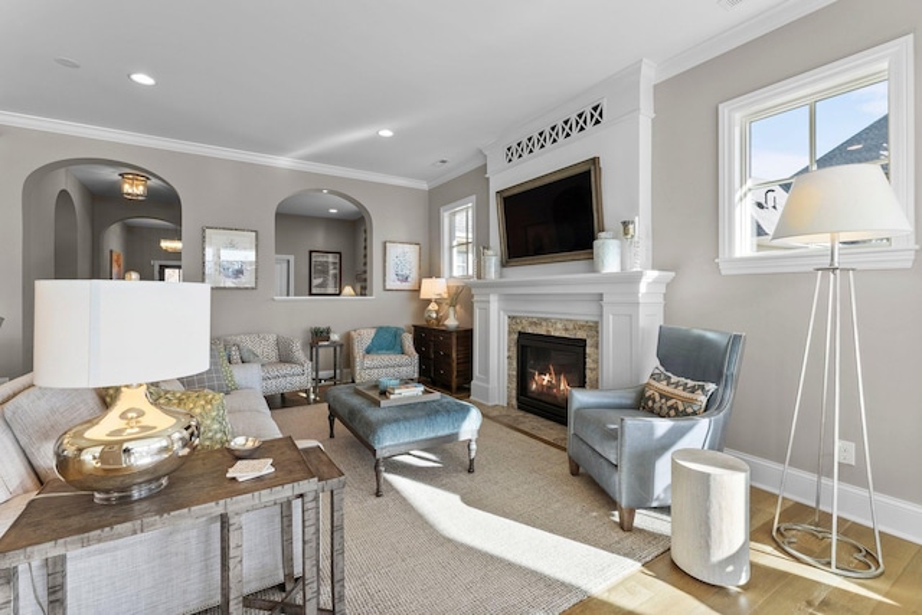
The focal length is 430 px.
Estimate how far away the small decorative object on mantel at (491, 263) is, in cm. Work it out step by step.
Edges: (490, 247), (490, 279)
Actual size ~ 34.5 cm
Size in the image = 279 - 247 = 32 px
Distance from the camera = focal length * actual size / size in the image = 430 * 34.5 / 32 = 463.6 cm
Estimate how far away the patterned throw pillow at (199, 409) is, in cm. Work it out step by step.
Edges: (149, 397), (224, 397)
Actual size ~ 31.3 cm
Size in the image = 224 - 149 = 75 px
Distance from the camera = focal length * actual size / size in the image = 430 * 31.3 / 75 = 179.5 cm
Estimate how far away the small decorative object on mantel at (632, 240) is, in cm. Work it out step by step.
Edges: (630, 219), (632, 271)
Actual size ~ 38.7 cm
Size in the image = sqrt((632 - 630)**2 + (271 - 219)**2) = 52 px
Distance from the camera = focal length * actual size / size in the image = 430 * 38.7 / 52 = 320.0 cm
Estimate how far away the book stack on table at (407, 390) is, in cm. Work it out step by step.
Edges: (386, 392), (424, 388)
Actual size ~ 27.4 cm
Size in the image = sqrt((424 - 386)**2 + (392 - 388)**2) = 38 px
Distance from the camera = focal length * actual size / size in the image = 430 * 27.4 / 38 = 310.1 cm
